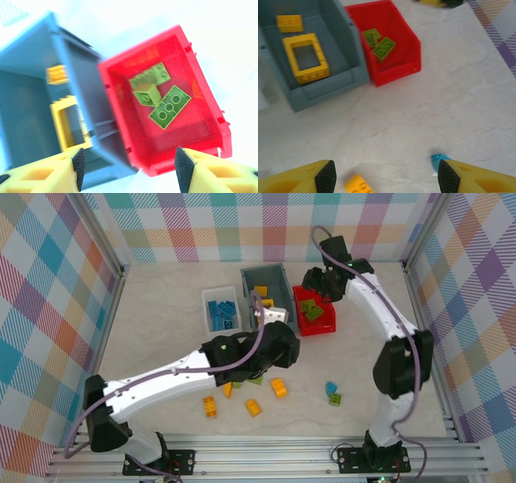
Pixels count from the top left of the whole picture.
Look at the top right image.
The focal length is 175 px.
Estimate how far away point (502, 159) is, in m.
0.39
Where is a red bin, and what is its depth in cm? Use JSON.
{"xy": [395, 74], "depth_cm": 37.7}
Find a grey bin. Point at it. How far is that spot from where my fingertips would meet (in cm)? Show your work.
Where the fingertips would meet: pixel (387, 169), depth: about 9.3 cm
Grey bin: pixel (326, 91), depth: about 31.9 cm
Forward = object depth - fingertip depth = 31.9 - 9.3 = 22.6 cm
Right of the fingertips: about -10.9 cm
Down from the fingertips: about -5.7 cm
Straight-line distance = sqrt(forward^2 + right^2 + down^2) = sqrt(22.6^2 + (-10.9)^2 + (-5.7)^2) = 25.7 cm
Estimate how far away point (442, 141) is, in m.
0.38
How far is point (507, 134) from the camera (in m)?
0.42
